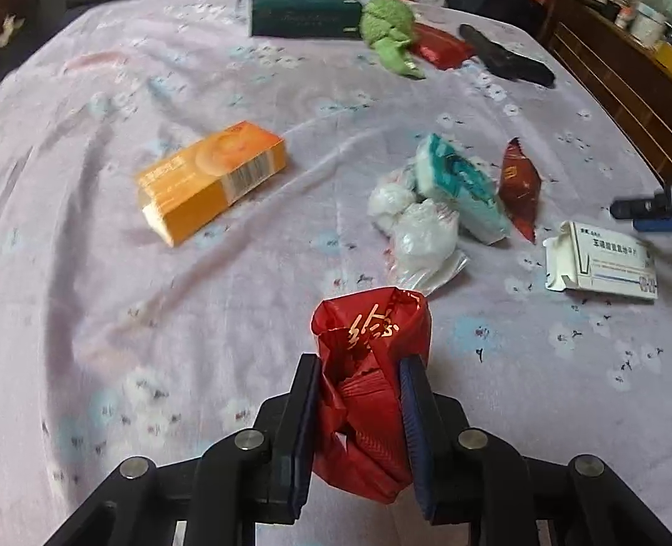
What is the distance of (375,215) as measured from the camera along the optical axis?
0.230 m

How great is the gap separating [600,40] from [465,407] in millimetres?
1141

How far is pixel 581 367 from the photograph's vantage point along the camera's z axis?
0.209m

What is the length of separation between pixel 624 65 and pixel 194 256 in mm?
1072

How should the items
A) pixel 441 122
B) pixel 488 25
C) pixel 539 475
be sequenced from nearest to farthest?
pixel 539 475, pixel 441 122, pixel 488 25

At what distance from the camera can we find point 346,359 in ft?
0.385

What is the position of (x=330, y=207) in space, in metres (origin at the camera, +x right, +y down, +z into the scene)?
(-0.004, -0.044, 0.259)

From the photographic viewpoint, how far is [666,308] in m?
0.243

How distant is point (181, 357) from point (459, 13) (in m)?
0.739

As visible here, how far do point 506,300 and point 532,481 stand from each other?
7.35 inches

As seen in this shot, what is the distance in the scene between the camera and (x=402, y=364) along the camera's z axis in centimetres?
11.1

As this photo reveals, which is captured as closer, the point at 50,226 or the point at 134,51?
the point at 50,226

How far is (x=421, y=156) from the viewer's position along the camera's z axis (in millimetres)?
236

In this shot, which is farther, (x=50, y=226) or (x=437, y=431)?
(x=50, y=226)

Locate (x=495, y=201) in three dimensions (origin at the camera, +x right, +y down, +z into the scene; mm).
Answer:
(107, -48, 240)

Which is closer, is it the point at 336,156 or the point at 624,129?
the point at 336,156

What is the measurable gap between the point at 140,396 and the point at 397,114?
1.011 ft

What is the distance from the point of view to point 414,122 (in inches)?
13.07

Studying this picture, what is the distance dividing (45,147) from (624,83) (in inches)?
45.19

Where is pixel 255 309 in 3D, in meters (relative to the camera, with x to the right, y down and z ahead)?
(-0.045, 0.020, 0.209)

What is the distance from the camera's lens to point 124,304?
0.197 m

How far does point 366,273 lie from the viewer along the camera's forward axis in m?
0.232

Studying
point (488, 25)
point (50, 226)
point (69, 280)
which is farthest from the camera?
point (488, 25)
